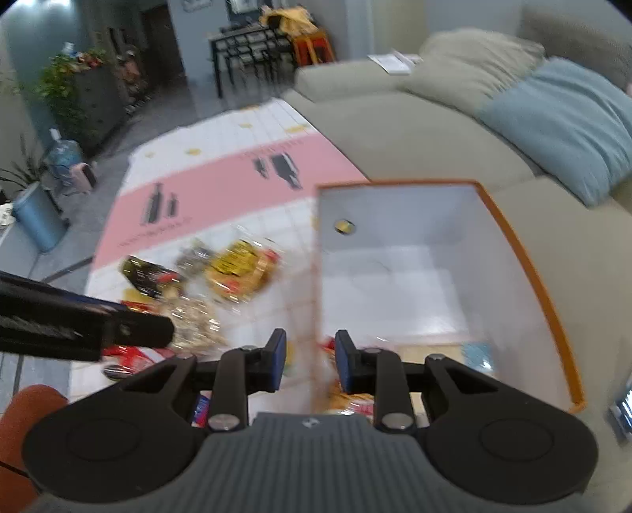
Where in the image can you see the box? (529, 268)
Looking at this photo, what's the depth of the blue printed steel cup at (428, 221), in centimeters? I'd need a view that shows the blue printed steel cup, and this one doesn't.
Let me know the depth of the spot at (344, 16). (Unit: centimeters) 182 centimetres.
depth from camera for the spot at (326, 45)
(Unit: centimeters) 218 centimetres.
